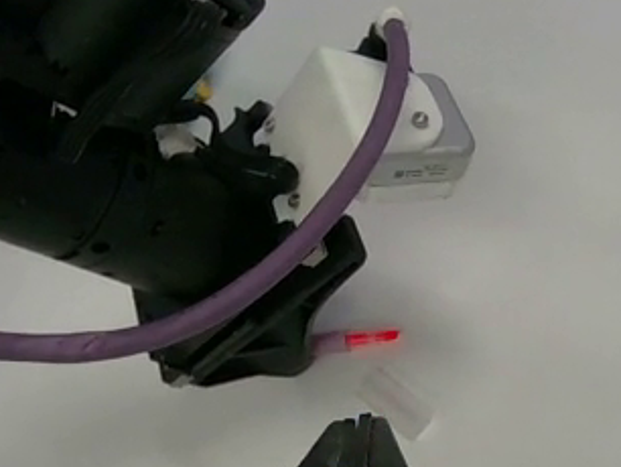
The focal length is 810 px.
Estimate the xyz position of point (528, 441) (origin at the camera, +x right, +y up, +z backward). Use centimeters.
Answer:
(9.4, -8.9, -33.1)

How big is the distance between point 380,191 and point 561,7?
0.230m

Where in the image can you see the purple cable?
(39,342)

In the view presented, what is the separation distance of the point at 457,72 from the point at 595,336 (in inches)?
7.38

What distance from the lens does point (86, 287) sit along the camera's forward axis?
19.85 inches

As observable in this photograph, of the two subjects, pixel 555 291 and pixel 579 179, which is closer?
pixel 555 291

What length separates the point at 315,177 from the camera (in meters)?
0.282

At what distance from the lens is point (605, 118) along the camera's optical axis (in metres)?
0.404

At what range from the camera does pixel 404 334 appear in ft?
1.269

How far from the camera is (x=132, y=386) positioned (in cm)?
44.5

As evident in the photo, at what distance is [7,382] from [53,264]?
81 mm

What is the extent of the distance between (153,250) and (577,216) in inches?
8.24

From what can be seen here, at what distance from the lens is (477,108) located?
17.49 inches

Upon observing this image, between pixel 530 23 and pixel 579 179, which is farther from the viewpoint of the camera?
pixel 530 23

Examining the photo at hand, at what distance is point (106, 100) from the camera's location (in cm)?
22.8

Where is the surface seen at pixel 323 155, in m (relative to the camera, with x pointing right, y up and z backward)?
(0.005, 0.026, -0.279)

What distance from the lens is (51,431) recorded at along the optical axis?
0.453 meters

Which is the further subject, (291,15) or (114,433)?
(291,15)
